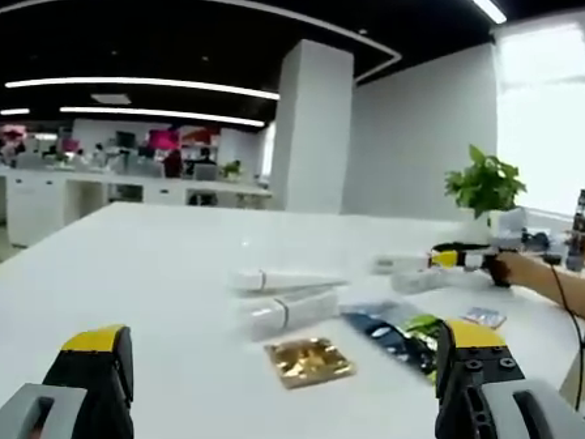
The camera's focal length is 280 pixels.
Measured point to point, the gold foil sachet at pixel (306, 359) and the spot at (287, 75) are 3.43 metres apart.
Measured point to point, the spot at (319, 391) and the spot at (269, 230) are 0.58 metres apart.
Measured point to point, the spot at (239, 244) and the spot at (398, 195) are 2.83 metres apart.
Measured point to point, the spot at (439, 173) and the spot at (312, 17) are 2.06 metres apart.
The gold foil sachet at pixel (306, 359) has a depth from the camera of 0.22 metres.
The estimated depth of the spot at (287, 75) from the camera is 3.08 metres.
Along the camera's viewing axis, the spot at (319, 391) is 0.18 metres out.
